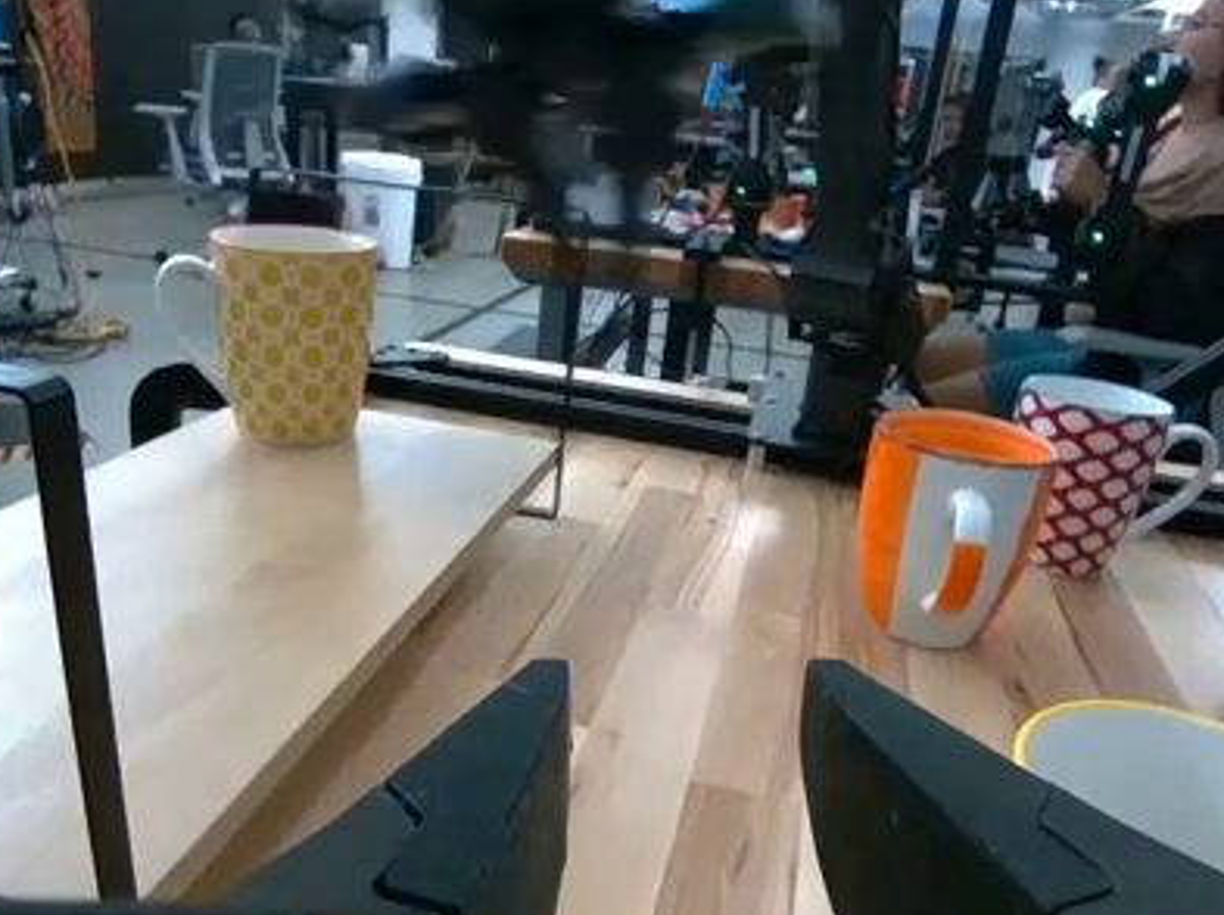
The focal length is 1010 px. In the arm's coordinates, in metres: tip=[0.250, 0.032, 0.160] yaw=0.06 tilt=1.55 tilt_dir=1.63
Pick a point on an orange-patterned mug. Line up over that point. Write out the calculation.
Orange-patterned mug: at (957, 465)
Going straight down, the gripper lands: below the picture
Error right in the picture ≈ 0.152 m
Error up in the picture ≈ 0.339 m
Picture right, in the arm's axes = (cos(yaw), sin(yaw)) = (cos(0.06), sin(0.06)) = (0.998, 0.060)
Picture up, in the arm's axes = (-sin(yaw), cos(yaw)) = (-0.060, 0.998)
Move = error right × picture right + error up × picture up = 0.152 × (0.998, 0.060) + 0.339 × (-0.060, 0.998) = (0.131, 0.347) m
Goal = tip + move = (0.250, 0.032) + (0.131, 0.347) = (0.381, 0.379) m
Distance to move = √(0.131² + 0.347²) = 0.371 m
Lined up before moving (within 0.02 m)? 0.371 ≥ 0.02, so no
